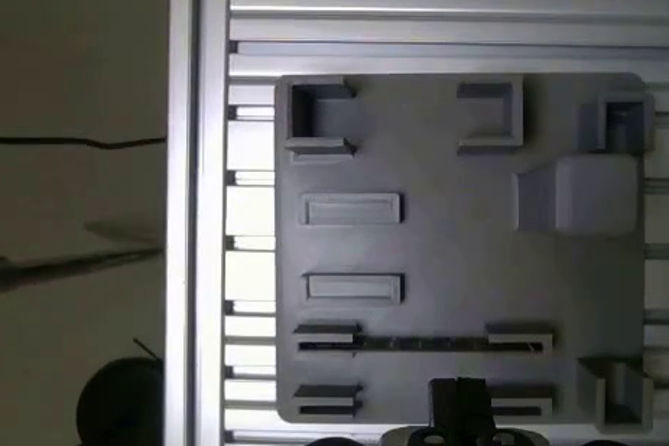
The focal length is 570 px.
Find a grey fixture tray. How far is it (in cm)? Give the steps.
Location: (460, 215)
Edges: (278, 252), (643, 252)
Apparent size = 643 - 278 = 365 px
Actual size ~ 21.4 cm
Distance = focal length * actual size / apparent size = 570 * 21.4 / 365 = 33.4 cm
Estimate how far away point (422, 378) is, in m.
0.33
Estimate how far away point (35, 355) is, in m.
1.16
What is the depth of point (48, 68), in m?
1.15
